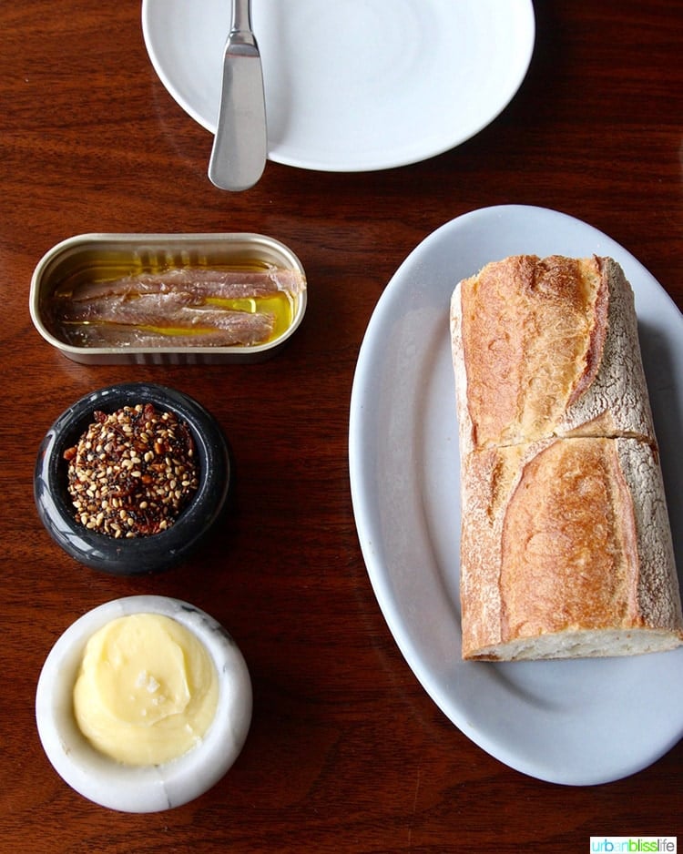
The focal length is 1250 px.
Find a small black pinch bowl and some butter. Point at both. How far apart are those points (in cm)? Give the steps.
Small black pinch bowl: at (132, 546), depth ≈ 45.4 cm
Butter: at (146, 690), depth ≈ 42.8 cm
Gap in the image plane ≈ 4.8 cm
Depth gap = 45.4 - 42.8 = 2.6 cm
Distance = sqrt(gap in the image plane^2 + depth gap^2) = sqrt(4.8^2 + 2.6^2) = 5.5 cm
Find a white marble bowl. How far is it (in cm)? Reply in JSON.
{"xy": [145, 777], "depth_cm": 42.8}
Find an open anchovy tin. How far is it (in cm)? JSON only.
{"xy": [168, 299], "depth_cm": 53.0}
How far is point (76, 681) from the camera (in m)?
0.44
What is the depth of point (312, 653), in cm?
48.9
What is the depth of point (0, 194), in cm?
55.1
